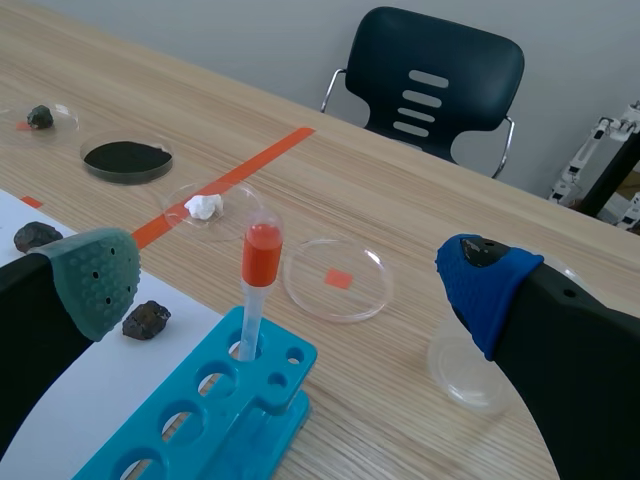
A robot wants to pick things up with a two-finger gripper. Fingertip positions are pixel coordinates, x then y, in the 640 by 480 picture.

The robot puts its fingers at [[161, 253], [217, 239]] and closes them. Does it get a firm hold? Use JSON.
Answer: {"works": false, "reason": "misses"}

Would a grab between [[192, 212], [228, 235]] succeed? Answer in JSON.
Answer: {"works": false, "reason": "finger_hits_object"}

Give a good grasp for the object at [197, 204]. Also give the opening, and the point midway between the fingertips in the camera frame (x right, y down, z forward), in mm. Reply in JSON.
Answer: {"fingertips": [[179, 214], [229, 205]], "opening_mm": 46, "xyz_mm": [-113, -26, 365]}

